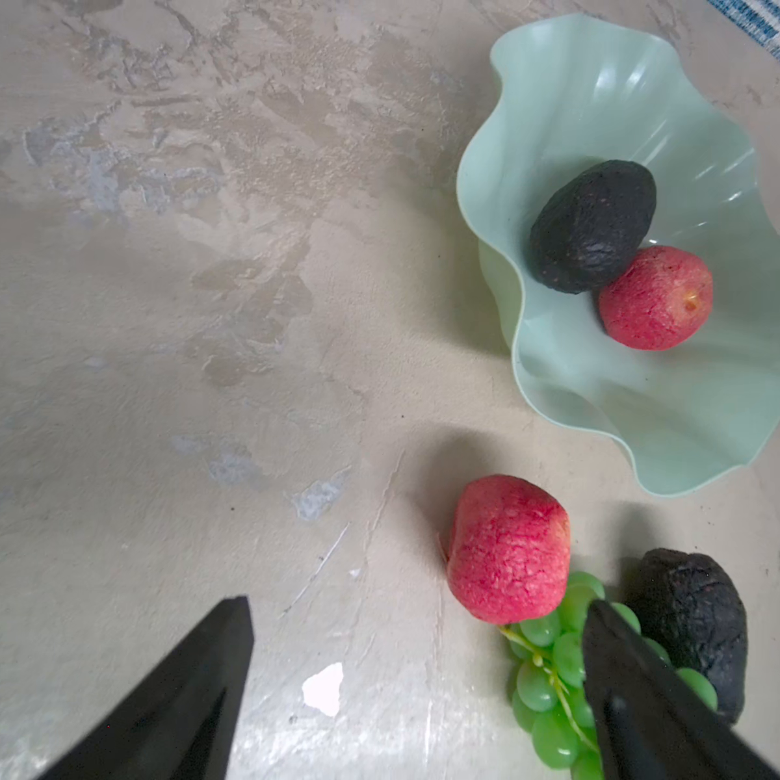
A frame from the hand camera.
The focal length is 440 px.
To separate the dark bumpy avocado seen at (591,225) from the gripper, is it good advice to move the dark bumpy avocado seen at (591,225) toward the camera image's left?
no

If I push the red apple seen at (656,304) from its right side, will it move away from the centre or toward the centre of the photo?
toward the centre

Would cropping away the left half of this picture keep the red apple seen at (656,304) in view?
yes

